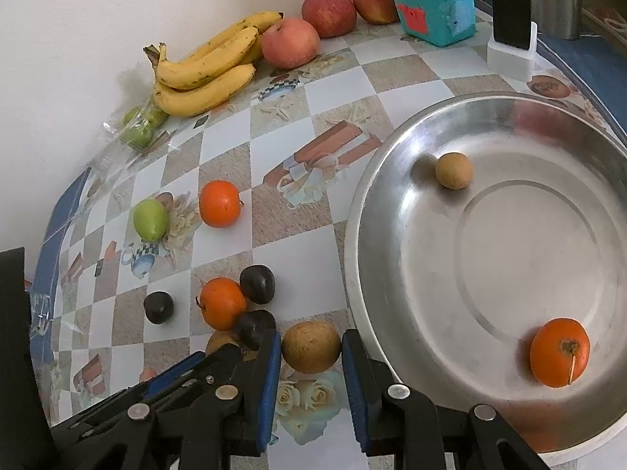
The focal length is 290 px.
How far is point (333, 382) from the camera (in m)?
0.17
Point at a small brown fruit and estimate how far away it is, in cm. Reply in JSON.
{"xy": [453, 170], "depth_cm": 15.9}
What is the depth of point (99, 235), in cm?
35.0
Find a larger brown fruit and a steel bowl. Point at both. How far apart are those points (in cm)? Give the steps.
Larger brown fruit: at (310, 346), depth ≈ 11.8 cm
Steel bowl: at (403, 139), depth ≈ 16.7 cm
Gap in the image plane ≈ 13.1 cm
Depth gap = 16.7 - 11.8 = 4.9 cm
Straight-line distance = √(gap in the image plane² + depth gap²) = √(13.1² + 4.9²) = 14.0 cm
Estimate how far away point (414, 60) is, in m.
0.23
